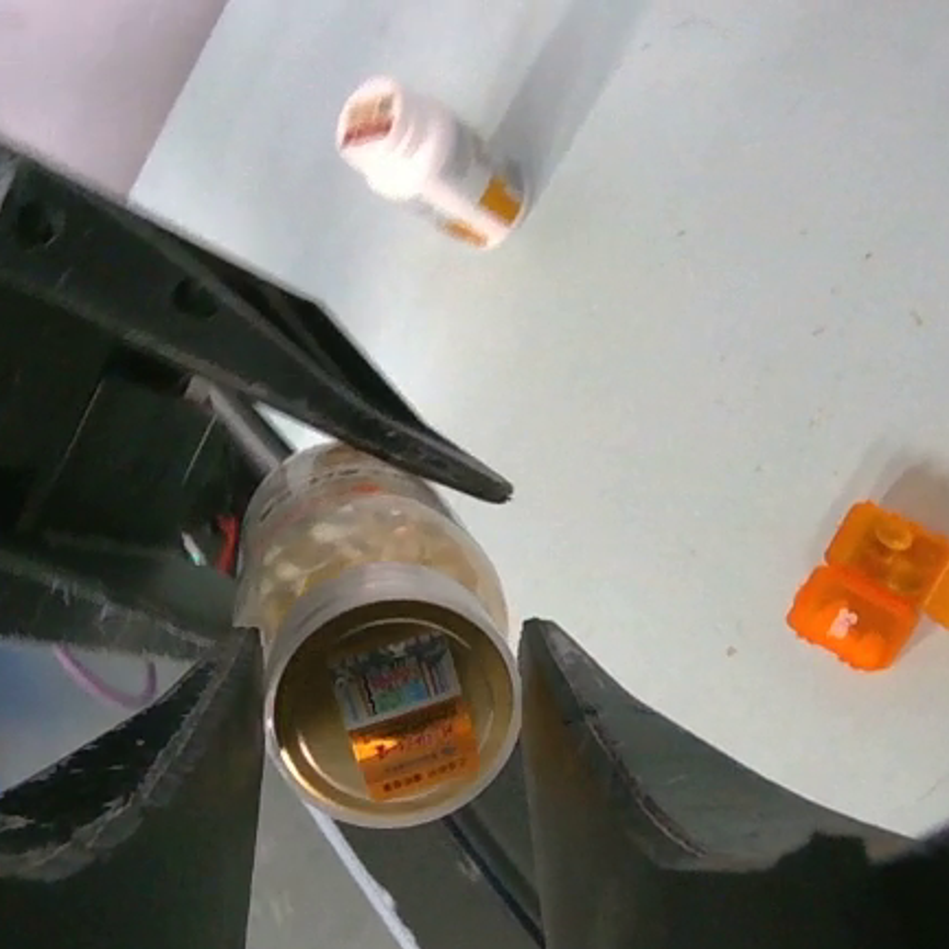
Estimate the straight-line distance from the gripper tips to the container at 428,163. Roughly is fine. 35 centimeters
